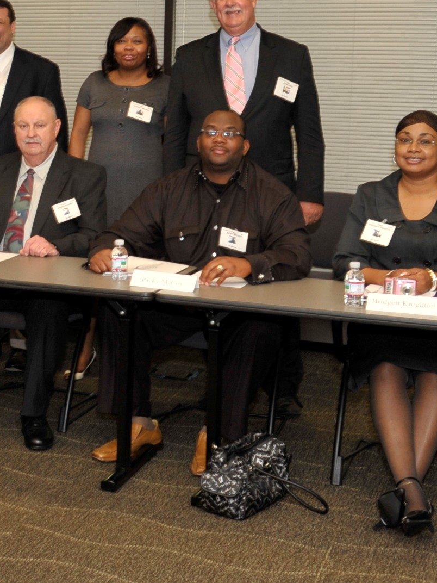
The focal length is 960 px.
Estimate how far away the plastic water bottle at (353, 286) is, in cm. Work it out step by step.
Endpoints: (354, 260), (354, 306)
True size ≈ 15.0 cm
Size in the image = 306 - 260 = 46 px
Distance = focal length · true size / size in the image = 960 · 15.0 / 46 = 313.0 cm
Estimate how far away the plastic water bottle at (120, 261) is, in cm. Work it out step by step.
Endpoints: (120, 238), (119, 279)
True size ≈ 14.4 cm
Size in the image = √((120 - 119)² + (279 - 238)²) = 41 px
Distance = focal length · true size / size in the image = 960 · 14.4 / 41 = 337.2 cm
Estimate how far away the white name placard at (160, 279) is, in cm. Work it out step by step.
Endpoints: (130, 278), (198, 284)
True size ≈ 23.4 cm
Size in the image = √((198 - 130)² + (284 - 278)²) = 68 px
Distance = focal length · true size / size in the image = 960 · 23.4 / 68 = 330.4 cm
